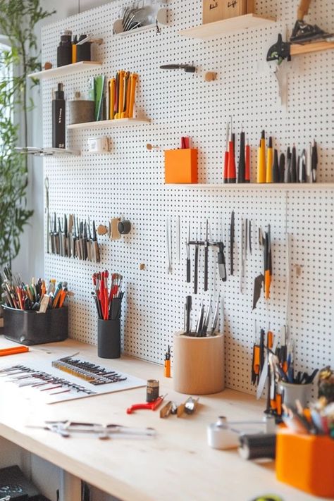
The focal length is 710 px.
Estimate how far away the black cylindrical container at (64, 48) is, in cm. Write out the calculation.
Opposite edges: (64, 31), (64, 66)
Actual span parallel to the image plane: about 13.3 cm
Apparent span = 66 - 31 = 35 px
Depth = focal length * actual span / apparent span = 710 * 13.3 / 35 = 269.8 cm
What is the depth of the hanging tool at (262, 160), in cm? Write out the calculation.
Opposite edges: (261, 131), (261, 183)
Actual span parallel to the image plane: about 14.3 cm
Apparent span = 183 - 131 = 52 px
Depth = focal length * actual span / apparent span = 710 * 14.3 / 52 = 195.2 cm
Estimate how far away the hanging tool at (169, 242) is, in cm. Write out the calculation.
Opposite edges: (168, 220), (169, 274)
Actual span parallel to the image plane: about 17.8 cm
Apparent span = sqrt((169 - 168)^2 + (274 - 220)^2) = 54 px
Depth = focal length * actual span / apparent span = 710 * 17.8 / 54 = 234.0 cm
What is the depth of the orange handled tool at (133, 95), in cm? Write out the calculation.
Opposite edges: (134, 73), (130, 118)
Actual span parallel to the image plane: about 15.4 cm
Apparent span = sqrt((134 - 130)^2 + (118 - 73)^2) = 45 px
Depth = focal length * actual span / apparent span = 710 * 15.4 / 45 = 243.0 cm
